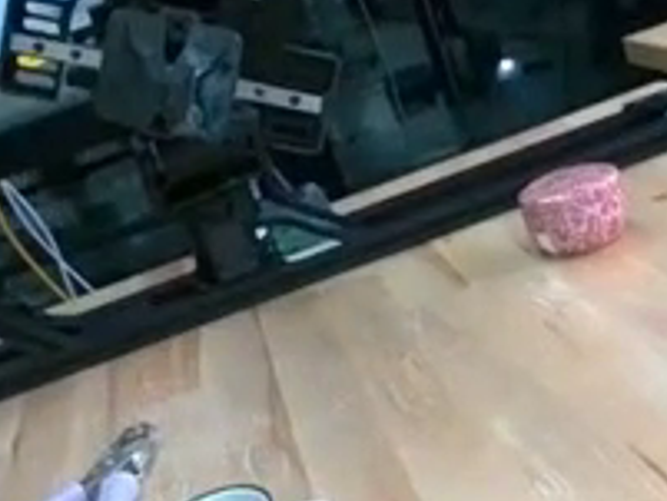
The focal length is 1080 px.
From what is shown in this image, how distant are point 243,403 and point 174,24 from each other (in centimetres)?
21.9

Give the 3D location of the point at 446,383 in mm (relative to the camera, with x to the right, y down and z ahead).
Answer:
(57, 69, 567)

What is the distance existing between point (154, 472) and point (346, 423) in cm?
10.9

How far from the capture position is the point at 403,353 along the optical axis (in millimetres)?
621

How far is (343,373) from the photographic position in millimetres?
618

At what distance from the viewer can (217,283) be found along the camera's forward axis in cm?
79.6

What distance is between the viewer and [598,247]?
0.672 m

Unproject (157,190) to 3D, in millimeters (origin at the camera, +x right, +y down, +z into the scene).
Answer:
(-124, -41, 748)

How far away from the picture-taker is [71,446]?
2.128ft

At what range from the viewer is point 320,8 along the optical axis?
3.699 feet

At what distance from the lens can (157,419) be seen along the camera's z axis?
2.109ft

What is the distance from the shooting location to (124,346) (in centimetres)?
78.1

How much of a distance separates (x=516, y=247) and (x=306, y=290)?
0.153 metres

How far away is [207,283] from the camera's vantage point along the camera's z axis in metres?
0.798

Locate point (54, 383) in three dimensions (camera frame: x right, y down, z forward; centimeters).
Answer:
(-20.3, 9.6, 76.8)

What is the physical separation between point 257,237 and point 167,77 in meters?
0.258

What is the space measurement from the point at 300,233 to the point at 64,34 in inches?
10.89
